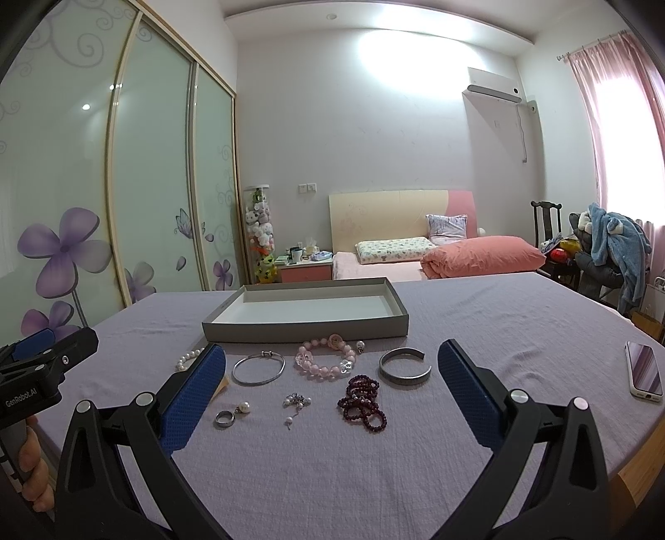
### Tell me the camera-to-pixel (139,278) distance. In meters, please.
1.00 m

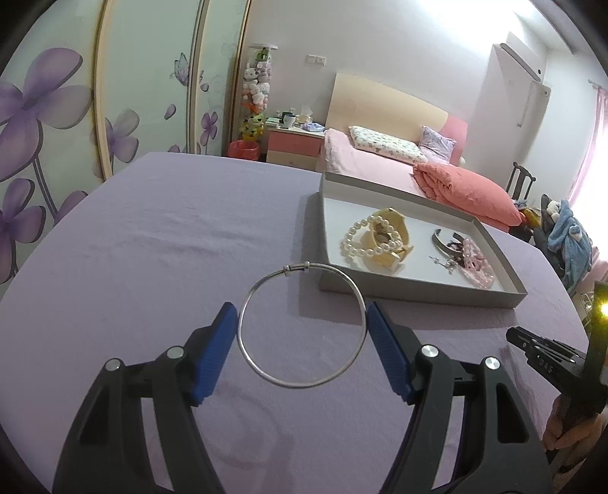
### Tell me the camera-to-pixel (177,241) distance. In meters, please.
0.23 m

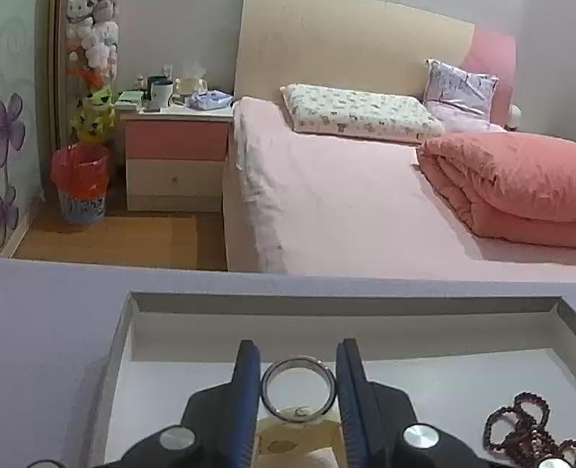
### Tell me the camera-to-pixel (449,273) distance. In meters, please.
0.98 m

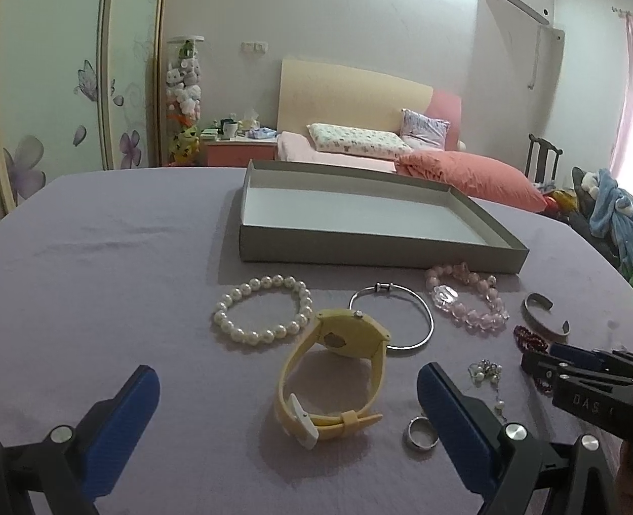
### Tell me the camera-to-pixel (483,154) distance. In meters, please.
2.50 m

